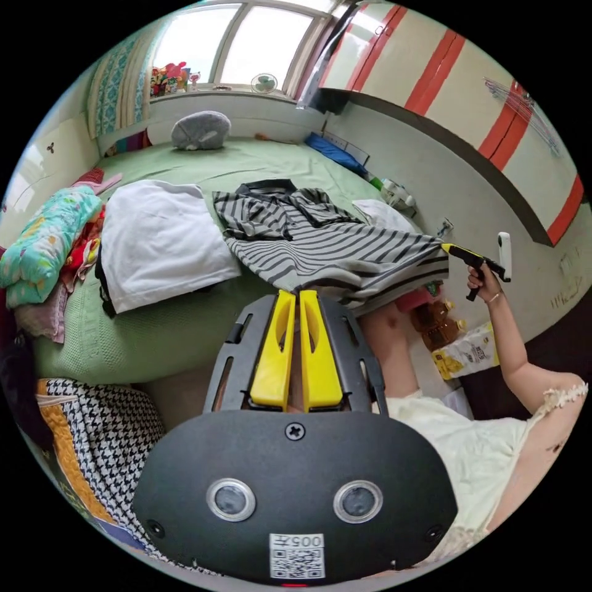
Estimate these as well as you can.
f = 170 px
Of the two, the surface at <367, 151> and the surface at <173, 201>, which is closest to the camera?
Answer: The surface at <173, 201>
how far the surface at <346, 180> from the surface at <367, 151>
In m, please. Roughly is fine.
Answer: About 0.67 meters
Answer this for the image: the surface at <404, 226> closer to the camera than the surface at <359, 184>?
Answer: Yes
Could you figure out which of the surface at <346, 180> and the surface at <338, 398> is farther away?
Answer: The surface at <346, 180>
what depth is the surface at <215, 241> at
In m, please. Roughly is fine.
Answer: About 0.39 meters
How distant is the surface at <173, 201> from the surface at <215, 241> in m? Roughly is fine.
Answer: About 0.21 meters
